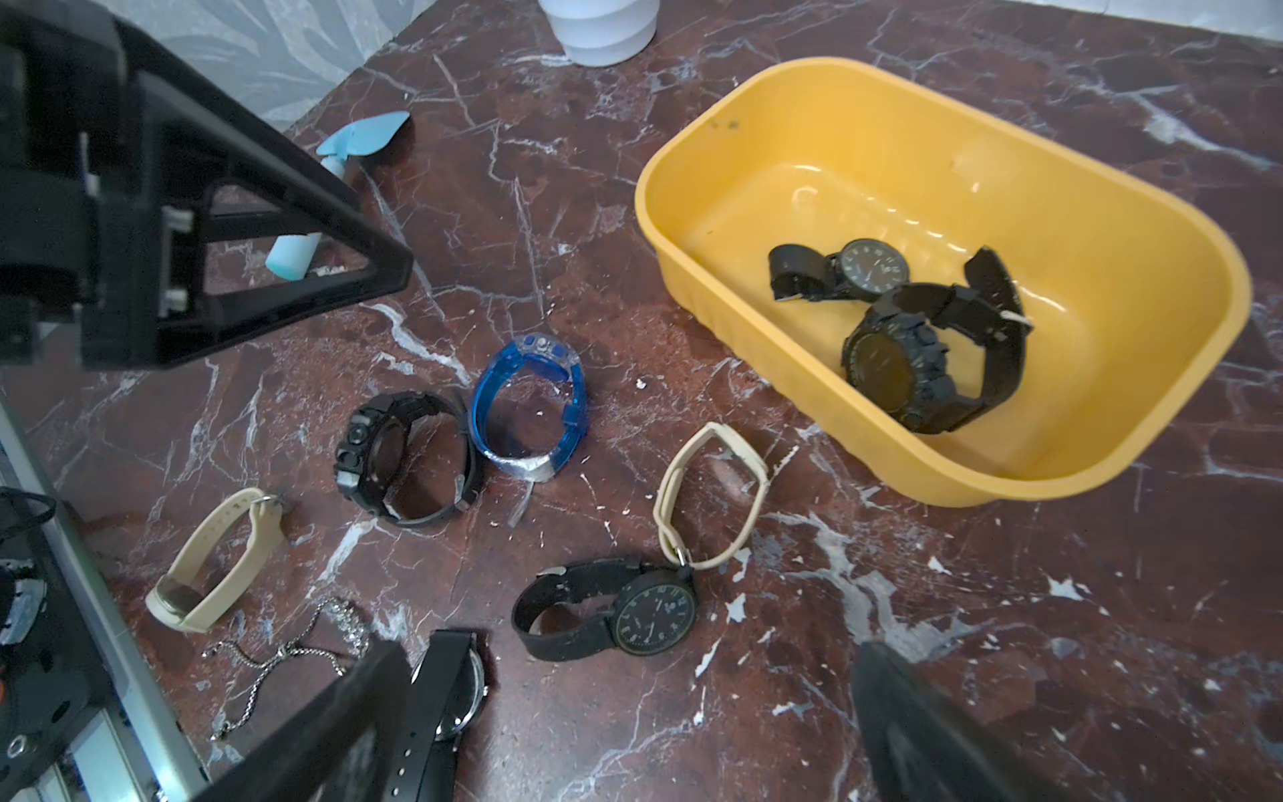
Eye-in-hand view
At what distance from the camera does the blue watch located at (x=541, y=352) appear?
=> I'd say 25.8cm.
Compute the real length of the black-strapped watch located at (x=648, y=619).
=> 8.8cm or so.
